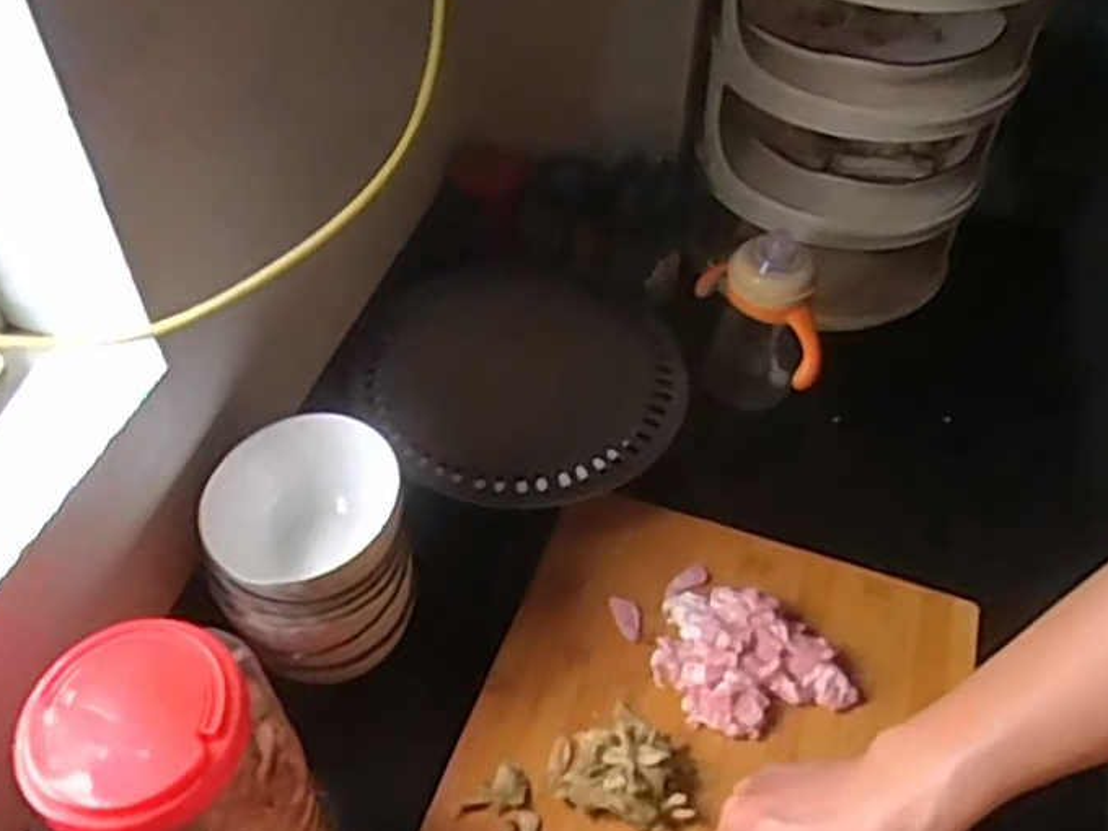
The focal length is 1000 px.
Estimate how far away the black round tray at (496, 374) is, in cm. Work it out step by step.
Edge pixels: (346, 388), (688, 388)
Real size ≈ 25.7 cm
Size in pixels = 688 - 346 = 342 px
Distance = focal length * real size / size in pixels = 1000 * 25.7 / 342 = 75.1 cm
